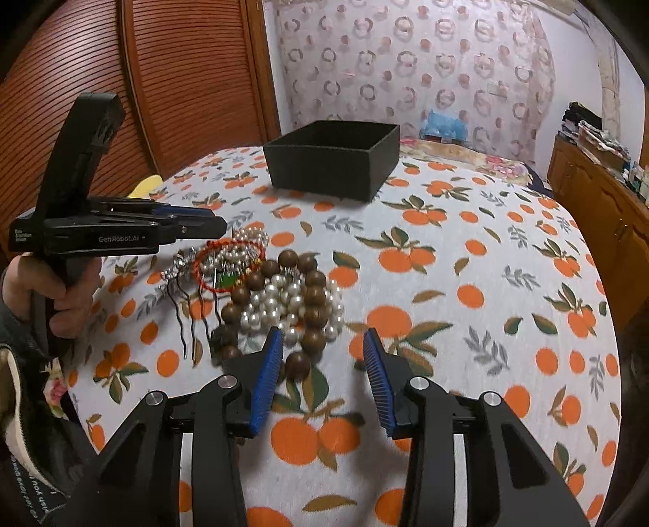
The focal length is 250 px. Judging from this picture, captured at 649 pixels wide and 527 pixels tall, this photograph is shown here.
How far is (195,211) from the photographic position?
0.617 ft

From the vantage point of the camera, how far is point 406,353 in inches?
5.22

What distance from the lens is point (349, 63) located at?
58.98 inches

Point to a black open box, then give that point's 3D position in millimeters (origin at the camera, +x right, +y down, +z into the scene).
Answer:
(333, 160), at (10, -110, 227)

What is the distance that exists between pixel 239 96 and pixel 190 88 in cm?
32.9

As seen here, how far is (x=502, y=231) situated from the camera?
19.7 cm

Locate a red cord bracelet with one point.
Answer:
(227, 260)

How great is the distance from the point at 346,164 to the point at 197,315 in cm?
18.7

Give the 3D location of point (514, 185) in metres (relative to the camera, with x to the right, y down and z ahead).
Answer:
(0.268, -0.123, 0.258)

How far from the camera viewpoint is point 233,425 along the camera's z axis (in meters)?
0.07

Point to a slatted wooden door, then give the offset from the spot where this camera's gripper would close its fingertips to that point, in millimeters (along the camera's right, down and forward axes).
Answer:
[183, 81], offset (-582, -831, 549)

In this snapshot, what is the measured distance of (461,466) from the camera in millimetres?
80

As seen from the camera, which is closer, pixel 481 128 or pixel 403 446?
pixel 403 446

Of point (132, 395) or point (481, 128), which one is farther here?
point (481, 128)

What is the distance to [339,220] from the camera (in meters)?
0.23

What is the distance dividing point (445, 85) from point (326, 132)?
1.86 m

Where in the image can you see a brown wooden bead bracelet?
[280, 296]

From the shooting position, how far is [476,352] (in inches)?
4.88

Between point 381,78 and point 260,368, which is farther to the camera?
point 381,78

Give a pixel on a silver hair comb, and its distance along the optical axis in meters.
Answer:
(181, 262), 0.186 meters

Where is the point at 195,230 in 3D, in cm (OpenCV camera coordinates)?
(-9.6, -3.2, 16.9)

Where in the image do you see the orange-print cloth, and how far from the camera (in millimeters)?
[467,284], 160 millimeters

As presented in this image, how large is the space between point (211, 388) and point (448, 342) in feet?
0.42
